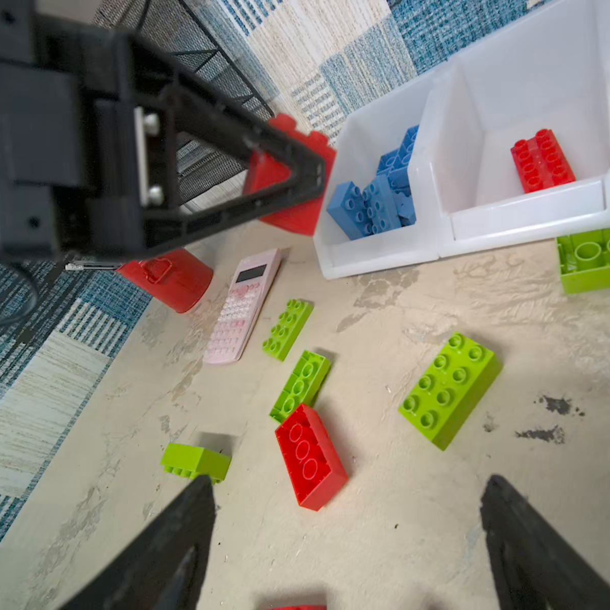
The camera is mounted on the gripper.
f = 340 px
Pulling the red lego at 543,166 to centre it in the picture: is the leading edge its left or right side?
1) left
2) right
1)
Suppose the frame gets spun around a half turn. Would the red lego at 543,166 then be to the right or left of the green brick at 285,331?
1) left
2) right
1)
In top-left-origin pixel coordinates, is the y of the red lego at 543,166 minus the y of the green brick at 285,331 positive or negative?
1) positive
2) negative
2)
